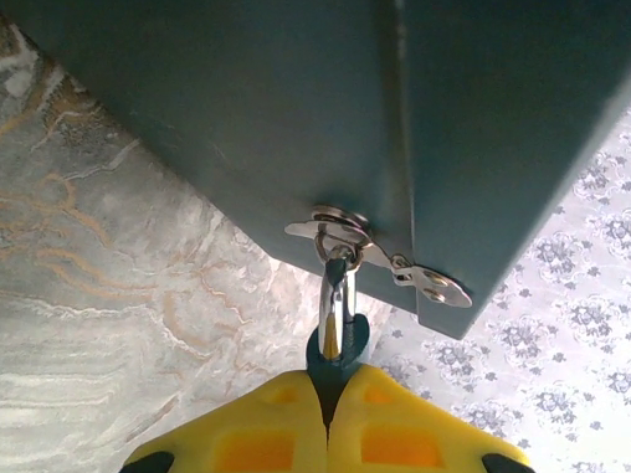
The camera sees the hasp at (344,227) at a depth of 9.5 cm.
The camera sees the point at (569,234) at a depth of 60.0 cm.
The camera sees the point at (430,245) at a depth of 8.9 cm.
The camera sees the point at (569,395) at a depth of 57.3 cm.
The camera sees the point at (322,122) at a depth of 6.5 cm.
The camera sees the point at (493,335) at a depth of 60.3 cm.
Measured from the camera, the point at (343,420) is 7.2 cm away.
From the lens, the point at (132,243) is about 12.0 cm away.
